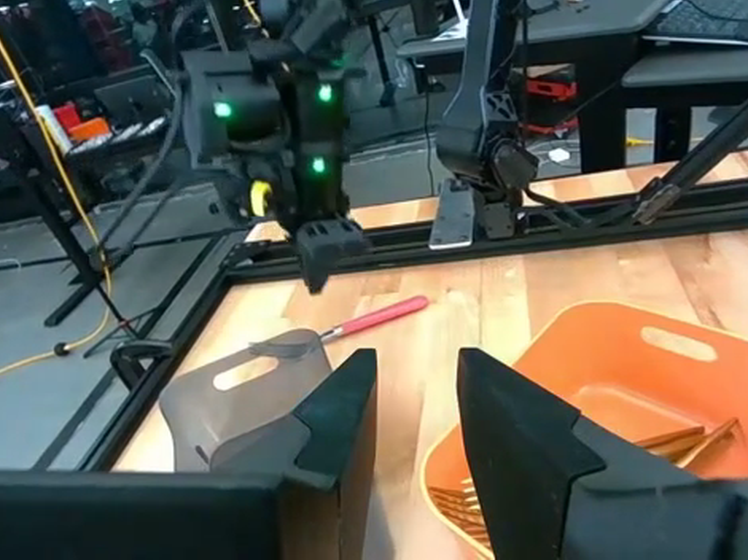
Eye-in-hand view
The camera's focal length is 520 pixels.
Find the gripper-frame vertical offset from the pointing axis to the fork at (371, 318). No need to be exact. You'd move 7 in down.
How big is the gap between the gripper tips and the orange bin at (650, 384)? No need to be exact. Close to 13 in.
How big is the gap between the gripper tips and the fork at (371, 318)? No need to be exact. Close to 17 in.
